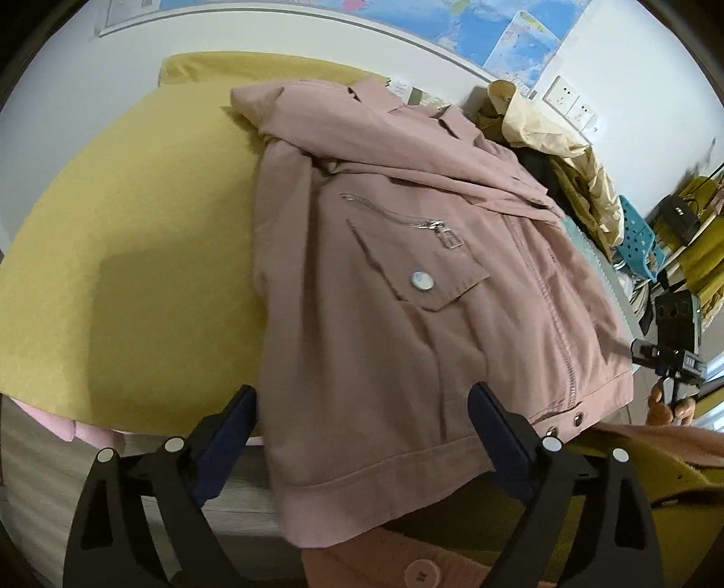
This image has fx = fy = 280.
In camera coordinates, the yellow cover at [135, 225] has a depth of 12.8 cm.
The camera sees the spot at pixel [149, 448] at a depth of 8.2 cm.
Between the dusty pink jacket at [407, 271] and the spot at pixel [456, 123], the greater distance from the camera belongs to the spot at pixel [456, 123].
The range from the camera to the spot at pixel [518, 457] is 6.3 cm.
